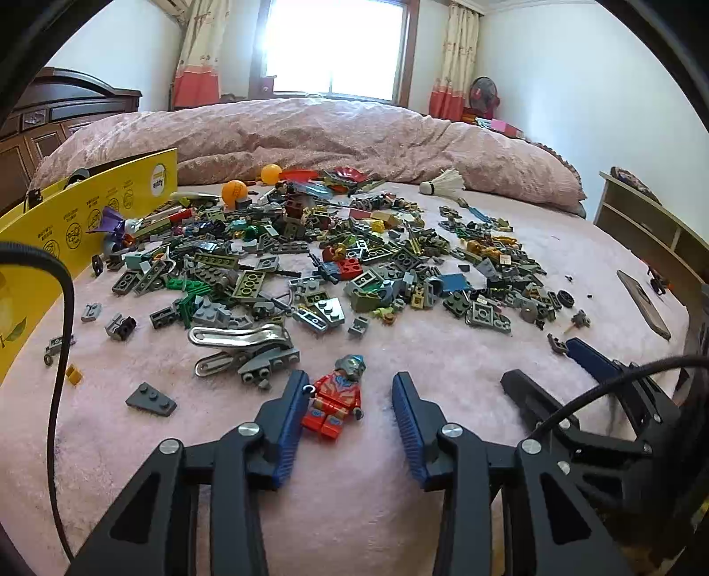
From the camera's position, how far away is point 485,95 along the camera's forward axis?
5.691 ft

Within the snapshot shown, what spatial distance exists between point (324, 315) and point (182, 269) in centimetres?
12.5

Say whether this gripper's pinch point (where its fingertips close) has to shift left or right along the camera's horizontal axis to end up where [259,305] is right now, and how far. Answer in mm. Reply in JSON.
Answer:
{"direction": "left", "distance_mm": 50}

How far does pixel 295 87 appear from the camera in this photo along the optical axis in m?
1.999

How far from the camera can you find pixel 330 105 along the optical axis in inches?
22.37

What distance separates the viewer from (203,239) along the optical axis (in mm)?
232

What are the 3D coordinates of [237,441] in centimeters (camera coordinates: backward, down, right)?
(-7.1, 4.1, -3.4)

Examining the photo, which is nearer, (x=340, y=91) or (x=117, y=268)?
(x=117, y=268)

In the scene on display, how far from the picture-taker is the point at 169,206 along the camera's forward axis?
340 millimetres

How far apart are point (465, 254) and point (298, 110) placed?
0.564m

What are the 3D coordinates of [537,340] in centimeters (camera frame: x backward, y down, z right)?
(-16.2, 2.5, 13.6)

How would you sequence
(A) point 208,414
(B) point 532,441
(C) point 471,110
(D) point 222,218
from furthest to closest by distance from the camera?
(C) point 471,110 > (D) point 222,218 > (A) point 208,414 > (B) point 532,441

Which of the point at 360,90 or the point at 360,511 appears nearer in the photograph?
the point at 360,511

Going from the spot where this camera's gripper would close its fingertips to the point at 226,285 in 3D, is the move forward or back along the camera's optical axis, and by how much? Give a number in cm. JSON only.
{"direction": "forward", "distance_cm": 2.7}

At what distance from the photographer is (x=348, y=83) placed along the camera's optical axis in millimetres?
2074

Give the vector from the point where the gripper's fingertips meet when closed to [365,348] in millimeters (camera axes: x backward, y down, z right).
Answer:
(-11, -13, 9)

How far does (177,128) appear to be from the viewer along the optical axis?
17.52 inches

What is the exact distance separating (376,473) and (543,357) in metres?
0.138

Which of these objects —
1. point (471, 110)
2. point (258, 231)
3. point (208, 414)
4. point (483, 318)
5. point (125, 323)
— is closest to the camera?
point (208, 414)

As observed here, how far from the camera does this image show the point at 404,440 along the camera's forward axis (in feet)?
0.307

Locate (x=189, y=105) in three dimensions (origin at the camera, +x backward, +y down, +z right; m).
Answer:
(-1.514, -1.678, -1.338)

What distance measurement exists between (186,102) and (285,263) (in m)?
2.489

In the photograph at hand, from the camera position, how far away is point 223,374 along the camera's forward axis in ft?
0.381

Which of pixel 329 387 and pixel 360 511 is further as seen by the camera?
pixel 329 387

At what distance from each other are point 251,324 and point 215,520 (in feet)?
0.360

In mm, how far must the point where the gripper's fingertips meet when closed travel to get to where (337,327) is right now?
32

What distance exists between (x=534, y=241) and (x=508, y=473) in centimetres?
37.5
